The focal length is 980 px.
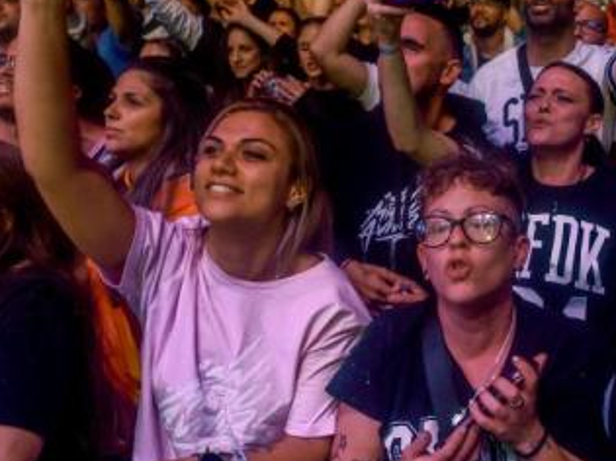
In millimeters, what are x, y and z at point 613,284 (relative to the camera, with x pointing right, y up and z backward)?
(974, -178, -3034)

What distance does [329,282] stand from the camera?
8.65ft

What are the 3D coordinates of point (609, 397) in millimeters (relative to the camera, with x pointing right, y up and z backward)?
(598, -338, -1892)

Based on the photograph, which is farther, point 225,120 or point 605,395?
point 225,120

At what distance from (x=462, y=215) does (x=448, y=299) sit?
194 mm

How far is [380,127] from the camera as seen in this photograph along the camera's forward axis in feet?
13.7

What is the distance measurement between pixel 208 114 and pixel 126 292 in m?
1.21

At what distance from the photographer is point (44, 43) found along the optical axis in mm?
2571

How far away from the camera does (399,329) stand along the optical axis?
7.74ft

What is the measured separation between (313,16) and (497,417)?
365 cm

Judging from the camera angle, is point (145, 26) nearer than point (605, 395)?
No

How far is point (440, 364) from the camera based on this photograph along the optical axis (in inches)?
88.2

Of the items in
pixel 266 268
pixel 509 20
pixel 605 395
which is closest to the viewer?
pixel 605 395

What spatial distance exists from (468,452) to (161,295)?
1014 millimetres

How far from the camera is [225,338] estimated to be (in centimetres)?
259

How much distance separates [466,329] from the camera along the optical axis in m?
2.26

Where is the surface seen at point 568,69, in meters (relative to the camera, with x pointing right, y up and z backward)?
(0.89, 0.56, -3.27)

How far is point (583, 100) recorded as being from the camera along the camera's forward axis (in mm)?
3229

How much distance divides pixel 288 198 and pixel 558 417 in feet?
3.31

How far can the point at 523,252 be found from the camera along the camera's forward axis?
2408 mm

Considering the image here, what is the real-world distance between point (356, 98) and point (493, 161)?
77.0 inches

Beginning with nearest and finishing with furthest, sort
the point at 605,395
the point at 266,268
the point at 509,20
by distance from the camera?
the point at 605,395
the point at 266,268
the point at 509,20
